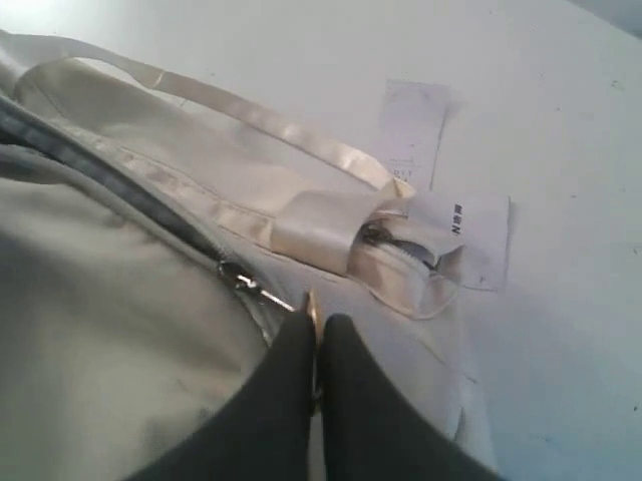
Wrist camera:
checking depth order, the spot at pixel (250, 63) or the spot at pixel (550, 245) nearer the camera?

The spot at pixel (550, 245)

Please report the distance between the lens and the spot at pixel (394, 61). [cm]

Roughly 40.4 centimetres

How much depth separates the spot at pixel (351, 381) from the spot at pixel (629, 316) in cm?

Roughly 22.3 centimetres

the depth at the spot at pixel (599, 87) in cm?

Roughly 35.8 centimetres

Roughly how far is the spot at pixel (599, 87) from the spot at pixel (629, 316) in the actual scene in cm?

Roughly 16.3 centimetres

